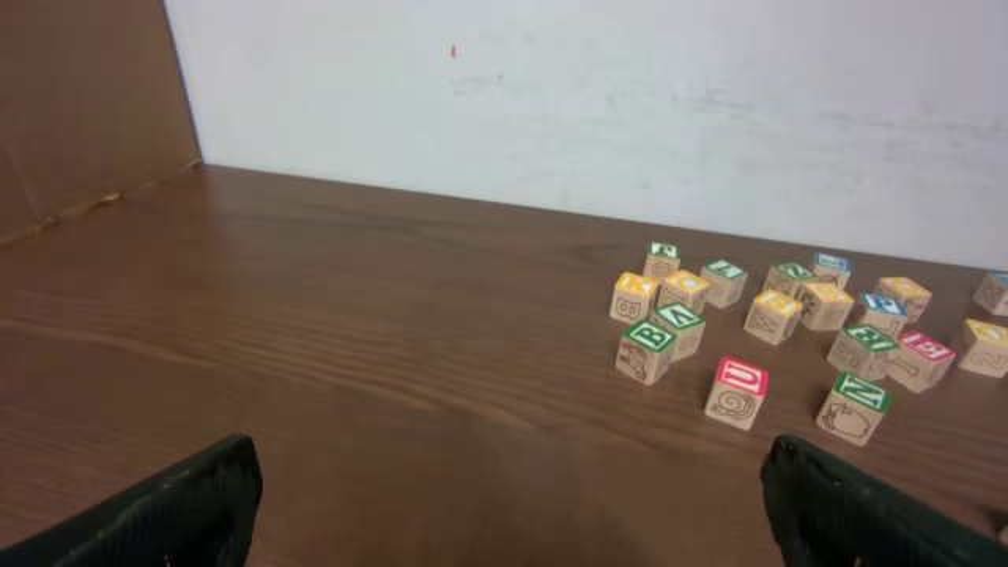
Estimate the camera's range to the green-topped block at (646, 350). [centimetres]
35.3 centimetres
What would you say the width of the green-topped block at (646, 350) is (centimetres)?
3.8 centimetres
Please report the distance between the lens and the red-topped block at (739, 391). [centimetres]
32.2 centimetres
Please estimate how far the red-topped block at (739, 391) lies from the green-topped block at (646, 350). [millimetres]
63 millimetres
